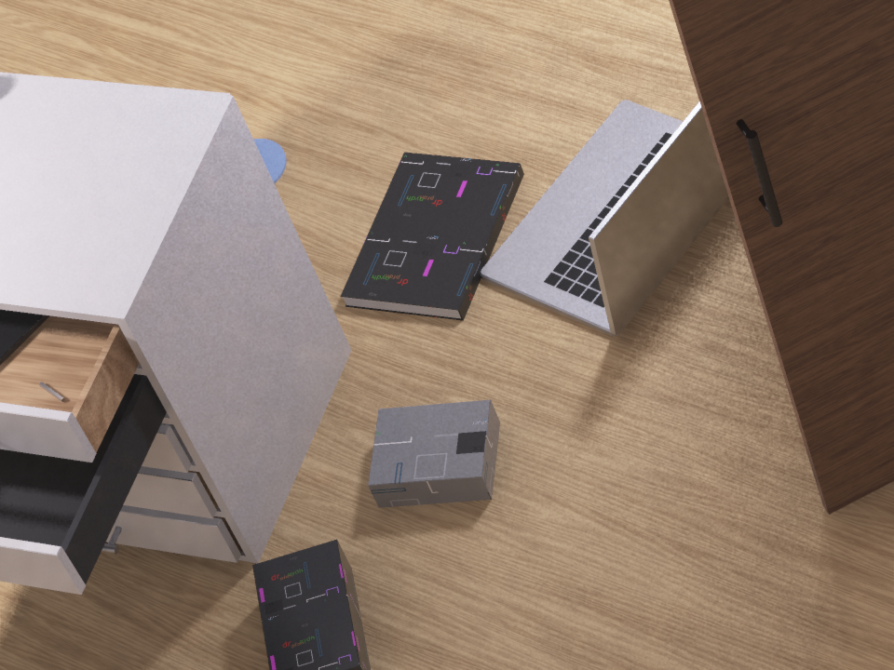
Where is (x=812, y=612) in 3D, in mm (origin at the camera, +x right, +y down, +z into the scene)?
(402, 306, 3584)

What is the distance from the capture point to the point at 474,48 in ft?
13.985

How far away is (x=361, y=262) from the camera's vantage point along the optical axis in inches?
159.54

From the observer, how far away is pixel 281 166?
4.218 m

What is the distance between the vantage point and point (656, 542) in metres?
3.698

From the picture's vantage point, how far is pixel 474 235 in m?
4.031

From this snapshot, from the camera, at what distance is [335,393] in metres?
3.961

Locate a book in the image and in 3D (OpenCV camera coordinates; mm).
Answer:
(433, 235), at (-17, -123, 4049)

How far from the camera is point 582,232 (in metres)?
4.000

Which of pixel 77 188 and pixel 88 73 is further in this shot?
pixel 88 73

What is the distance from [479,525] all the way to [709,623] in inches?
12.60

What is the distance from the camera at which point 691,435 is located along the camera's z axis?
3.778 metres

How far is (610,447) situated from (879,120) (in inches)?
27.35

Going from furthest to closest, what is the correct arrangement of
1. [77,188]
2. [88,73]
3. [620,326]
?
[88,73], [620,326], [77,188]

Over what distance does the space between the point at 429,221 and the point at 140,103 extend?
52.0cm

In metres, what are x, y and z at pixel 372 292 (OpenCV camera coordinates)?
(-0.091, -0.052, 4.017)

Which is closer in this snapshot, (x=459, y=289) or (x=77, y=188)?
(x=77, y=188)

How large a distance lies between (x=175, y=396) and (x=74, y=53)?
99.5 cm
